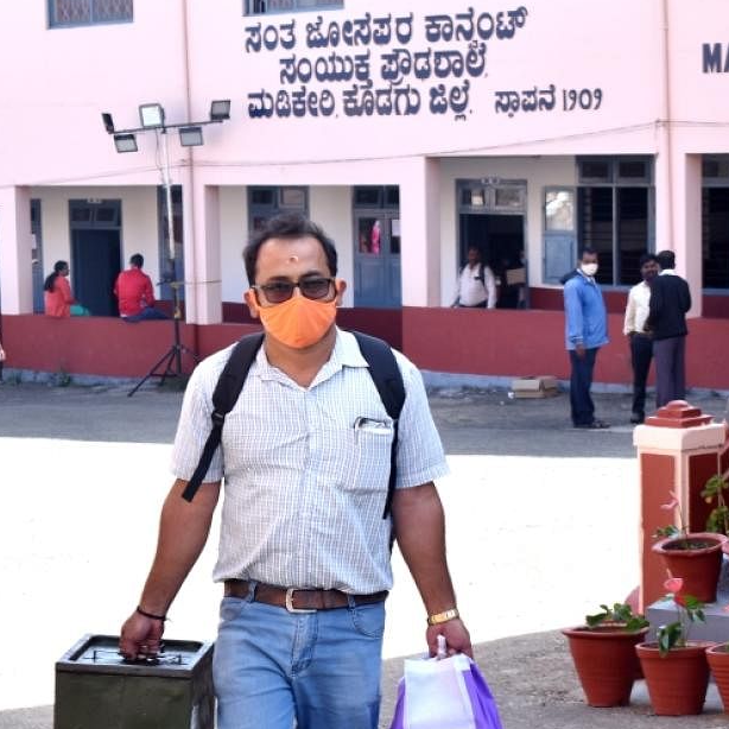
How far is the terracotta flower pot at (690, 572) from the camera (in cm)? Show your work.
Opposite edges: (699, 532), (698, 604)
Physical span ≈ 28.9 cm
Span in pixels = √((699 − 698)² + (604 − 532)²) = 72 px
Focal length ≈ 2280 px
Depth = focal length × physical span ÷ span in pixels = 2280 × 28.9 ÷ 72 = 915.2 cm
